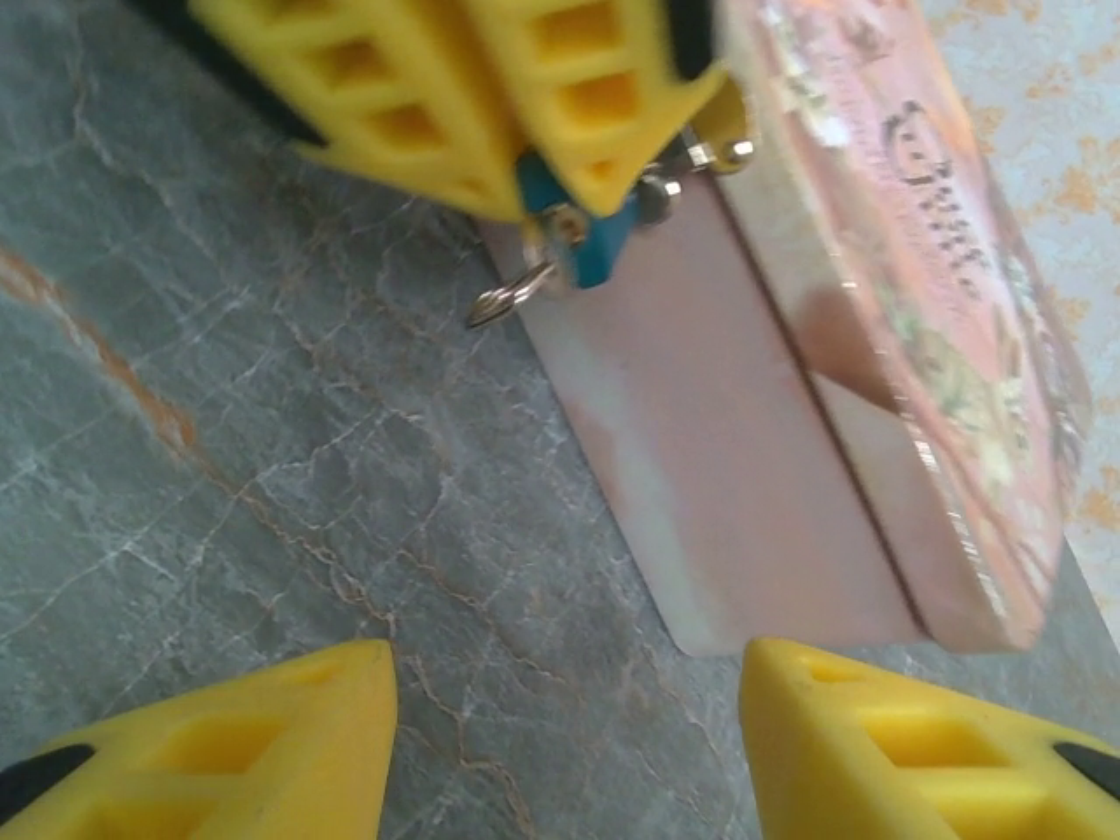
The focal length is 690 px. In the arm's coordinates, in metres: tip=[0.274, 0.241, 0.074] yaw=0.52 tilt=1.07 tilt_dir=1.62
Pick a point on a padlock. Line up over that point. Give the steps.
Padlock: pixel (588, 242)
Going straight down, the gripper lands at: (385, 691)
Gap right in the image: about -0.004 m
Gap up in the image: about 0.065 m
Image right, in the arm's axes = (cos(yaw), sin(yaw)) = (cos(0.52), sin(0.52)) = (0.868, 0.497)
Image up, in the arm's axes = (-sin(yaw), cos(yaw)) = (-0.497, 0.868)
Move = gap right * image right + gap up * image up = -0.004 * (0.868, 0.497) + 0.065 * (-0.497, 0.868) = (-0.036, 0.054) m
New position = tip + move = (0.274, 0.241) + (-0.036, 0.054) = (0.238, 0.295) m
Distance to move = sqrt((-0.036)^2 + 0.054^2) = 0.065 m
Lined up already (within 0.02 m)? 0.065 >= 0.02, so no
